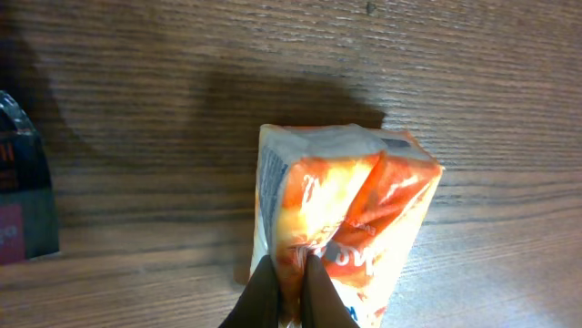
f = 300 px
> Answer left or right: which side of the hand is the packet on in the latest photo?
Left
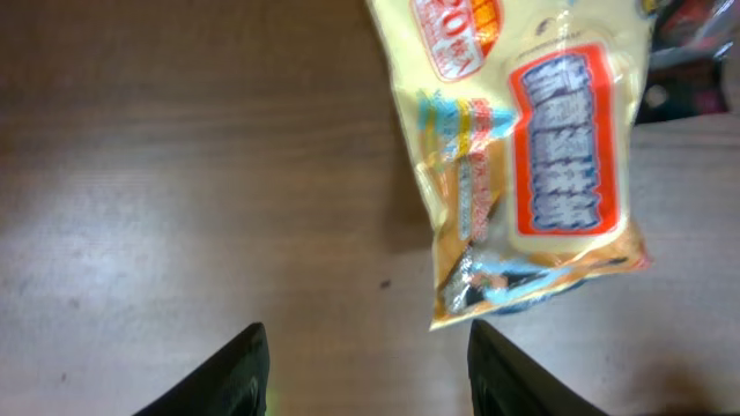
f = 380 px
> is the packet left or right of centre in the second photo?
Right
